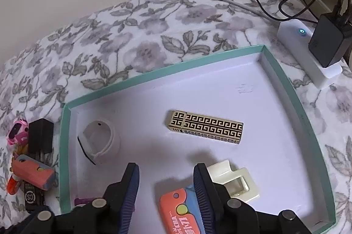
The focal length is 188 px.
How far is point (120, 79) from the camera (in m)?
0.268
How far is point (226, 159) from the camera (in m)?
0.190
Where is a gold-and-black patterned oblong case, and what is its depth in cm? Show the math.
Location: (206, 127)
Edges: (202, 136), (206, 115)
Size in pixels = √((206 − 202)² + (136 − 115)²) = 21 px
True size ≈ 2.3 cm
Depth = focal length × true size ÷ size in pixels = 188 × 2.3 ÷ 21 = 20.6 cm
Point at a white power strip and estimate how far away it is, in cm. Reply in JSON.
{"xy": [307, 55], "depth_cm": 18.8}
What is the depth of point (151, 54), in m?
0.281
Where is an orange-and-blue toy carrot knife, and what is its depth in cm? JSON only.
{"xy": [185, 220], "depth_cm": 15.5}
